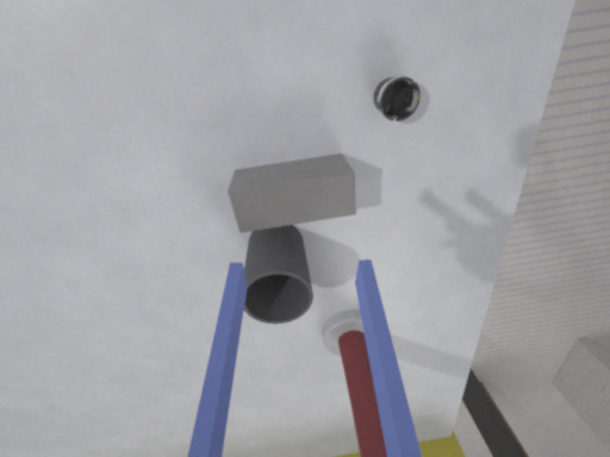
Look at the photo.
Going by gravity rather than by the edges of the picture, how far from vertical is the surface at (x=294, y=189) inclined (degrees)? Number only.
89
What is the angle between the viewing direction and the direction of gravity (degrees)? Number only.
32
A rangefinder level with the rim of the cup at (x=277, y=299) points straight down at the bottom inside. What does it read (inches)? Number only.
3.6
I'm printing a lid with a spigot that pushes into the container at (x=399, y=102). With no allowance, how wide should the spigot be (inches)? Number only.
1.3
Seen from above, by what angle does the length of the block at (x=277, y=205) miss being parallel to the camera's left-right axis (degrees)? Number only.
7
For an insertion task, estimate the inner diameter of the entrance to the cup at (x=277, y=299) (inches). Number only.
2.5
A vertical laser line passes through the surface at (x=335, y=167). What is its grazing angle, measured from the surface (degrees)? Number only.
0
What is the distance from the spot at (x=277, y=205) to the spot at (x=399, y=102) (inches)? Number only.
6.3
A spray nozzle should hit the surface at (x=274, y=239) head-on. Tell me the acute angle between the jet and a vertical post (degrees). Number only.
89
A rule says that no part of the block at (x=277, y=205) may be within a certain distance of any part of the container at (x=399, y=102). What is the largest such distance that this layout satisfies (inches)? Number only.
2.1
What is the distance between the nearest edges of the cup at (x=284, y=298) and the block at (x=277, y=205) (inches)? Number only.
1.0
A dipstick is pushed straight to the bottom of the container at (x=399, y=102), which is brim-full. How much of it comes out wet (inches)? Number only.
1.0
